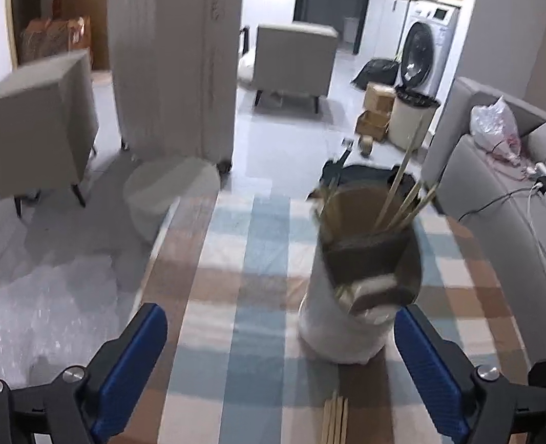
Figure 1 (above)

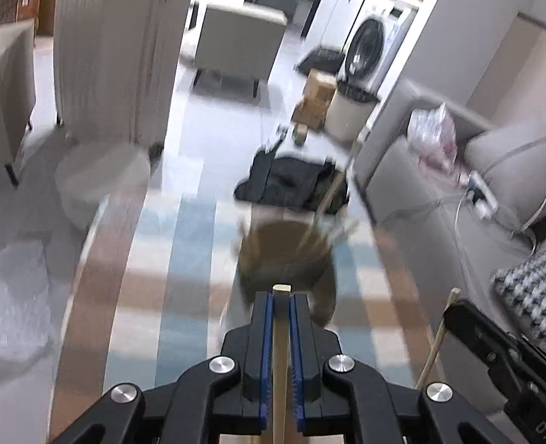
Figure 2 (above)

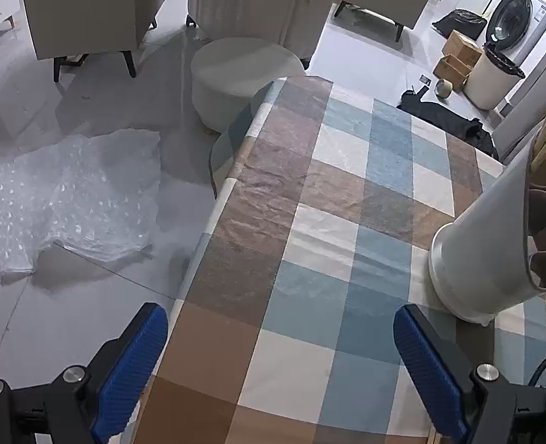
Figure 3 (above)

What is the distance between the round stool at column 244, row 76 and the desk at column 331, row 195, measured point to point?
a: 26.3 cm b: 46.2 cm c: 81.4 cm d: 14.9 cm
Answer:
b
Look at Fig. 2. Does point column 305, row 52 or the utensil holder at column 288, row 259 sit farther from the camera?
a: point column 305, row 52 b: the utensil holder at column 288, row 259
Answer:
a
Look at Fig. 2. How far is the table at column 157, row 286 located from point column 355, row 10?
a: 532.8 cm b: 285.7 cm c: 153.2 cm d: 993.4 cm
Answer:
b
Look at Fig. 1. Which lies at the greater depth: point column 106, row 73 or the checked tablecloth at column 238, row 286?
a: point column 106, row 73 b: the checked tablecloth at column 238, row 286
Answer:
a
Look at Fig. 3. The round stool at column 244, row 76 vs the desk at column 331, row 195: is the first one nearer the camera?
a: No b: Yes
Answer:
a
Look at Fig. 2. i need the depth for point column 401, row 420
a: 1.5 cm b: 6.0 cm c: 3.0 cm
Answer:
b
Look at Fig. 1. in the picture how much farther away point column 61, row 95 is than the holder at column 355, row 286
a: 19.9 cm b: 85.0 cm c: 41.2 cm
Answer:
c
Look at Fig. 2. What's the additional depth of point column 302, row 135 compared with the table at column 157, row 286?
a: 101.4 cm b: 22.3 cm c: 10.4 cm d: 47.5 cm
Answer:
a
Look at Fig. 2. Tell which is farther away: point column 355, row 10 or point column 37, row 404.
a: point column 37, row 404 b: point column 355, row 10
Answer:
b
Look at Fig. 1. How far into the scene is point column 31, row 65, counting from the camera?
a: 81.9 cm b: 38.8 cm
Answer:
a
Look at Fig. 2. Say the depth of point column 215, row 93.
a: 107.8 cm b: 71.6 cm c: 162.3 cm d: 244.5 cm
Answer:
c
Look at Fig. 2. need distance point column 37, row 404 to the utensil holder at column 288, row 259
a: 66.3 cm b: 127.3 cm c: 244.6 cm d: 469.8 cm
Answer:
a
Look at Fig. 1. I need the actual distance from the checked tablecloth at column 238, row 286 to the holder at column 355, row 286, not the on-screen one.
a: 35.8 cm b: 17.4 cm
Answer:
b
